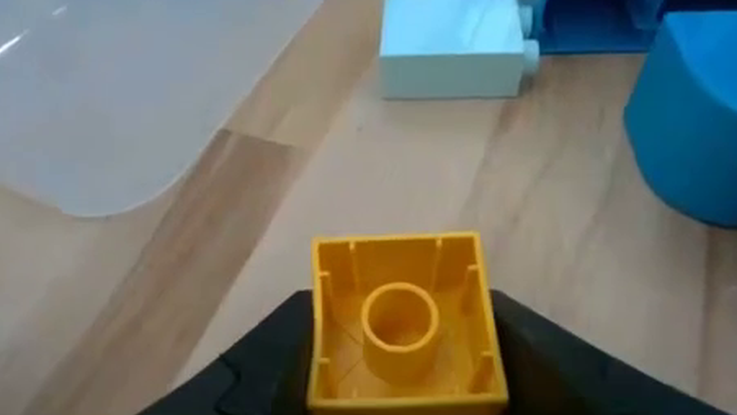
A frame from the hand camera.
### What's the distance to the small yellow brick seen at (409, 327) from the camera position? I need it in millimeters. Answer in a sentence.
The z-distance from the camera to the small yellow brick seen at (409, 327) is 101 mm.

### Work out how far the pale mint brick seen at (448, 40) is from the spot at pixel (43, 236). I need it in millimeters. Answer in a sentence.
The pale mint brick seen at (448, 40) and the spot at pixel (43, 236) are 121 mm apart.

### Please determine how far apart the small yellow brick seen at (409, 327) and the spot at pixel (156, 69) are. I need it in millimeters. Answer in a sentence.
The vector from the small yellow brick seen at (409, 327) to the spot at pixel (156, 69) has a length of 82 mm.

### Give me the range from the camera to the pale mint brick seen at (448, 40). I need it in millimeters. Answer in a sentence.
The pale mint brick seen at (448, 40) appears at a camera distance of 147 mm.

